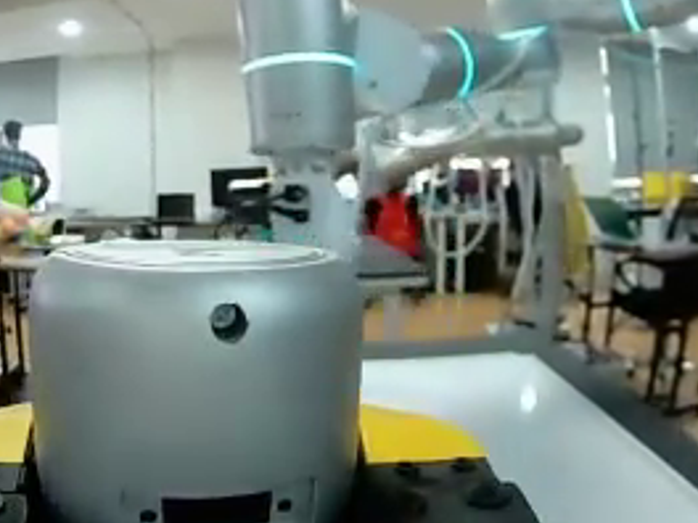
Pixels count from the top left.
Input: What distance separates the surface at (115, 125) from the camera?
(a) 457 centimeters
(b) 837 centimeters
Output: (a)
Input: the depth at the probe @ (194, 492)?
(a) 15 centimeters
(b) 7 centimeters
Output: (b)
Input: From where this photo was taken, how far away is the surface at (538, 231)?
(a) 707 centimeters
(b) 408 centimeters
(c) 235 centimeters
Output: (c)
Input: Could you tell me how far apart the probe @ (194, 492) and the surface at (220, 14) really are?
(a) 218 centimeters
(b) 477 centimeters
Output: (b)
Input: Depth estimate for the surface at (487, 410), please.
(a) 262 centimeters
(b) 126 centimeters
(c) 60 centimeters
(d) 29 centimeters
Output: (c)
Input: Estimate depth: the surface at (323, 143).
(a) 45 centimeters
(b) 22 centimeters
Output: (a)
